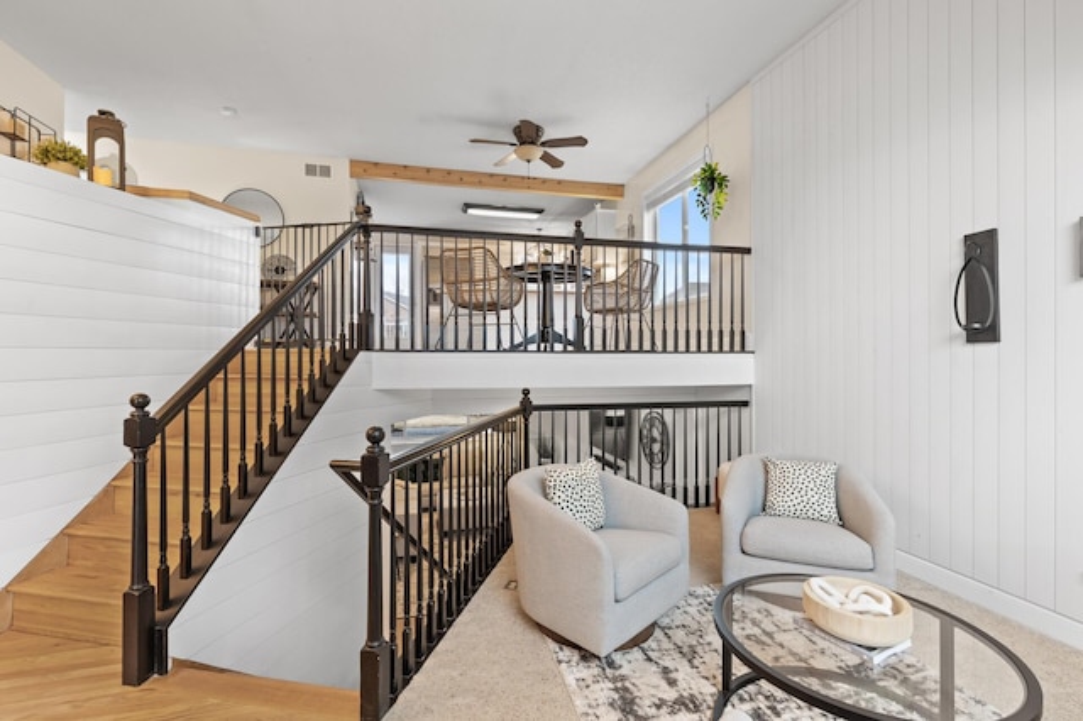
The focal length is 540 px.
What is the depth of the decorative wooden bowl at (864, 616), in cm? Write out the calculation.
Opposite edges: (801, 597), (913, 626)
Real size ≈ 35.9 cm
Apparent size = √((913 - 801)² + (626 - 597)²) = 116 px
Depth = focal length · real size / apparent size = 540 · 35.9 / 116 = 167.1 cm
